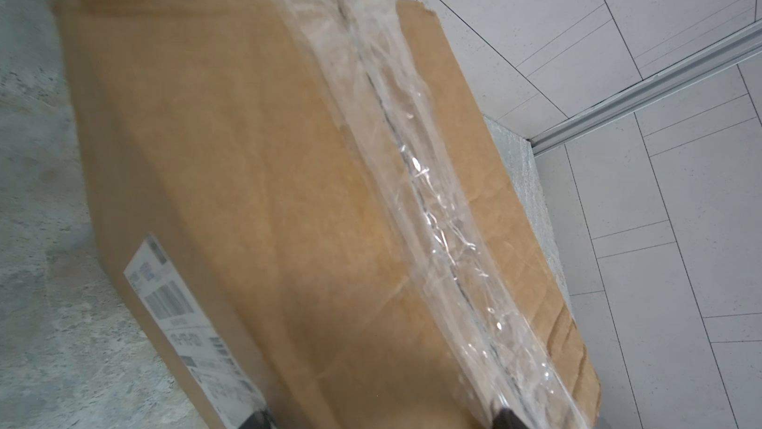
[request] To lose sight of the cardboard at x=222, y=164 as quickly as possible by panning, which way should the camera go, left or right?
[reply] right
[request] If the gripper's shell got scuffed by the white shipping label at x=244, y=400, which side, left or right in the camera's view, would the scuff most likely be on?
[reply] left
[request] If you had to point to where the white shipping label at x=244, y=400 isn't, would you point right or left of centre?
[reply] right
